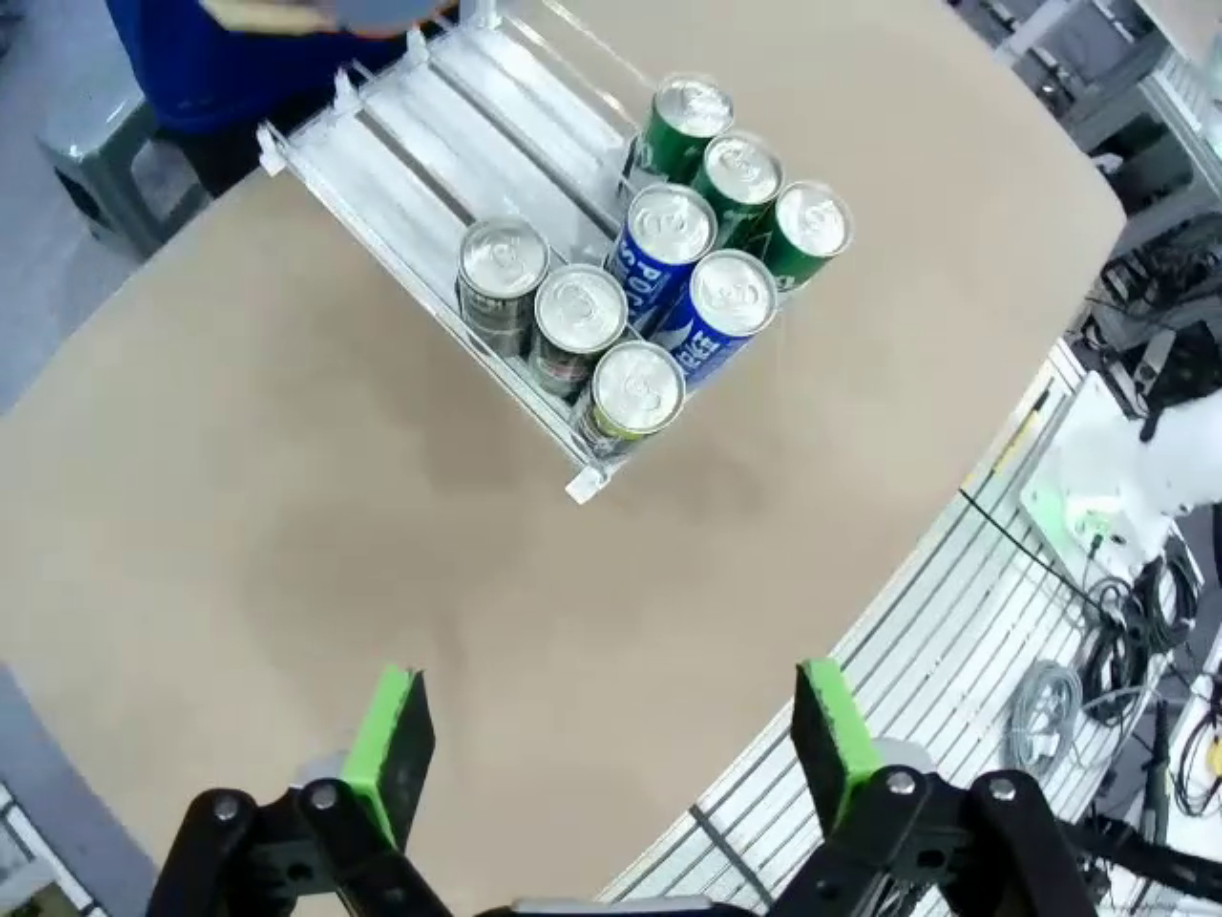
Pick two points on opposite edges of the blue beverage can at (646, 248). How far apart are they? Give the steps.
Physical size ≈ 4.6 cm
Opposite edges: (621, 231), (689, 277)
Apparent size = √((689 - 621)² + (277 - 231)²) = 82 px
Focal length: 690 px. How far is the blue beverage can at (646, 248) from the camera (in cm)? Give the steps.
Distance from the camera = focal length × physical size / apparent size = 690 × 4.6 / 82 = 38.7 cm
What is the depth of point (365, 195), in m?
0.48
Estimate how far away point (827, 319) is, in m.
0.54
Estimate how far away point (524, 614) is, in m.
0.47
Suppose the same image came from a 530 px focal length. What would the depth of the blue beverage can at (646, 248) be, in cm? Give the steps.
Distance from the camera = focal length × physical size / apparent size = 530 × 4.6 / 82 = 29.7 cm
